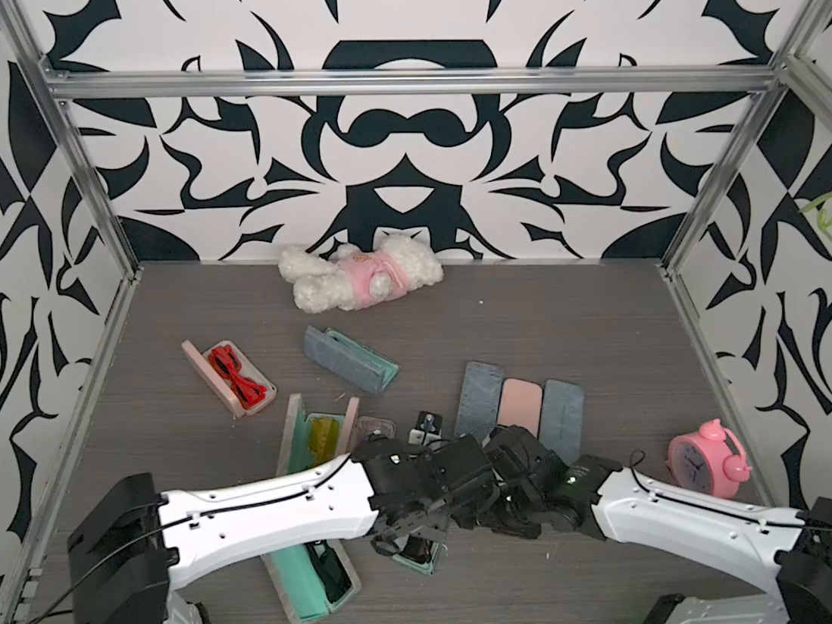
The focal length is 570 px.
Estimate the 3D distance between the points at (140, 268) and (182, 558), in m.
0.947
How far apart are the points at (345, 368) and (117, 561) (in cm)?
60.6
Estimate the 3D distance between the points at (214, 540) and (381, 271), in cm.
71.4
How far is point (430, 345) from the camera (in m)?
1.101
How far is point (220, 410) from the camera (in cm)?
99.5
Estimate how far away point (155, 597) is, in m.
0.393
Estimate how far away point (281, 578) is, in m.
0.822
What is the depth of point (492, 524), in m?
0.755
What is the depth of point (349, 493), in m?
0.506
